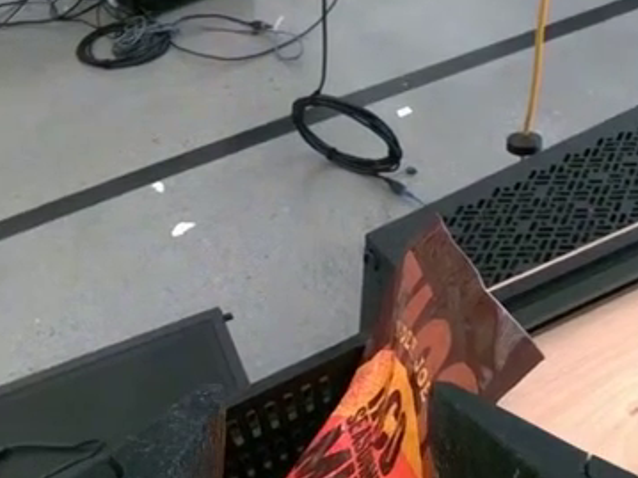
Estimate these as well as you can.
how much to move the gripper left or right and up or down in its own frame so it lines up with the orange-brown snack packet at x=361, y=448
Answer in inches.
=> Right by 0.6 inches, down by 1.6 inches
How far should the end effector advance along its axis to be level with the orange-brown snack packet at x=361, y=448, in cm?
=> 4.6 centimetres
